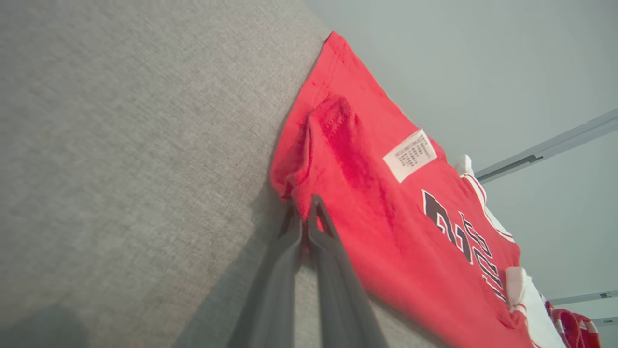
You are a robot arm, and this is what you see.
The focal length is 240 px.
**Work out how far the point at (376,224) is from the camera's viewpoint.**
139 mm

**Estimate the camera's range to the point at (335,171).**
136 mm

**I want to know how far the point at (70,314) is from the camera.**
60 mm

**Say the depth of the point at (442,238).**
191 mm

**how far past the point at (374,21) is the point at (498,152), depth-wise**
163 mm

